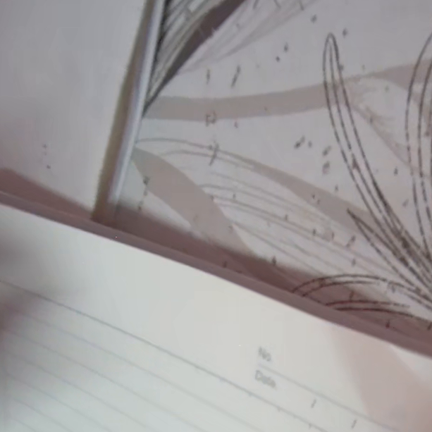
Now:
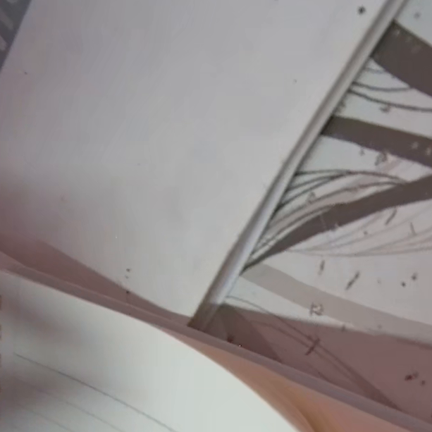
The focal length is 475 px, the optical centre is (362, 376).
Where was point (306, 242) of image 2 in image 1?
[191, 58]
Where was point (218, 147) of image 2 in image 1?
out of view
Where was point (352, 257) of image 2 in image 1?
[231, 54]
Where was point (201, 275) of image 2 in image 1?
[103, 119]
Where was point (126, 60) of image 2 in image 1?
out of view
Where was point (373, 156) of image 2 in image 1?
out of view
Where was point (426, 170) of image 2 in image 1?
out of view
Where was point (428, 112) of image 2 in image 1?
out of view
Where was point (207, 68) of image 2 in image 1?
out of view
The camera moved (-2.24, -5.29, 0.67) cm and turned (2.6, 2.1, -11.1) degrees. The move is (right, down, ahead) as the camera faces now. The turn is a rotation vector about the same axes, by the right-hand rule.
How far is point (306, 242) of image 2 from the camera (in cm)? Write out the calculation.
Same point in image 1: (191, 58)
Lens distortion: small, but non-square pixels can throw off triangulation
Depth by eye ≈ 13.3 cm
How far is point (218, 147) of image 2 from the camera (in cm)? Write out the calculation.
Same point in image 1: out of view, so can't triangulate
Depth by eye ≈ 13.8 cm
